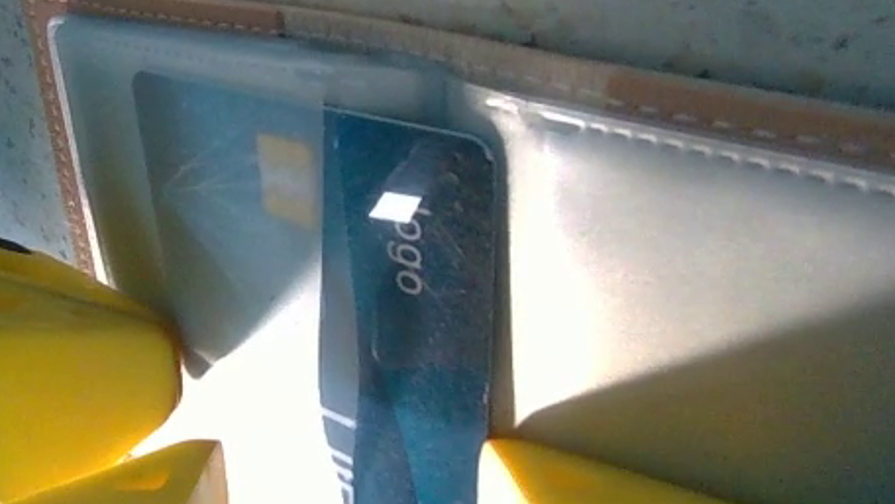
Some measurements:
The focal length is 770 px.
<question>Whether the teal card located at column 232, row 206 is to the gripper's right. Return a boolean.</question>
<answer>False</answer>
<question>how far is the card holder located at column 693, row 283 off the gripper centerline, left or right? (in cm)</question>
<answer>Right: 3.0 cm.</answer>
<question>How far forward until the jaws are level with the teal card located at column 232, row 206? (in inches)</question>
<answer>0.9 in.</answer>
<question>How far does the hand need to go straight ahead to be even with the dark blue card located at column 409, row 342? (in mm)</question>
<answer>5 mm.</answer>
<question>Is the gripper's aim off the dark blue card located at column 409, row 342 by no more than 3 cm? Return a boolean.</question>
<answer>True</answer>
